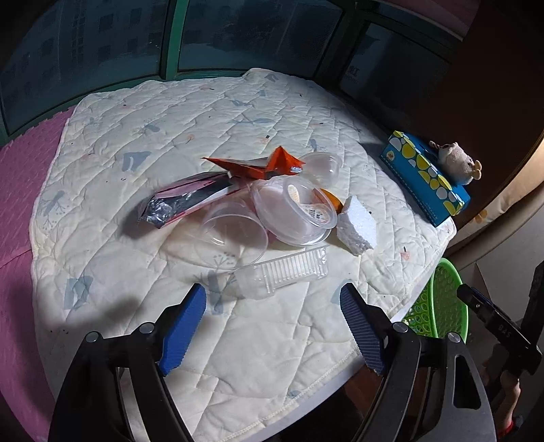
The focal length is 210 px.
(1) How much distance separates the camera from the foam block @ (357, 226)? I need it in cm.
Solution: The depth is 23.4 centimetres.
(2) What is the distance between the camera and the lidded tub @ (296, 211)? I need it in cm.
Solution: It's about 18.2 centimetres away.
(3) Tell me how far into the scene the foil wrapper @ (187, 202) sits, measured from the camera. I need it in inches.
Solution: It's roughly 6.8 inches from the lens.
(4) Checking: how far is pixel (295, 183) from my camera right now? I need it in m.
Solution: The depth is 0.225 metres.
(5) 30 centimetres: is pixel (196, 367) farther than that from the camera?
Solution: No
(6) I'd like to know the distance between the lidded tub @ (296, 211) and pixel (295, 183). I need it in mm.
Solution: About 55 millimetres, straight-line.
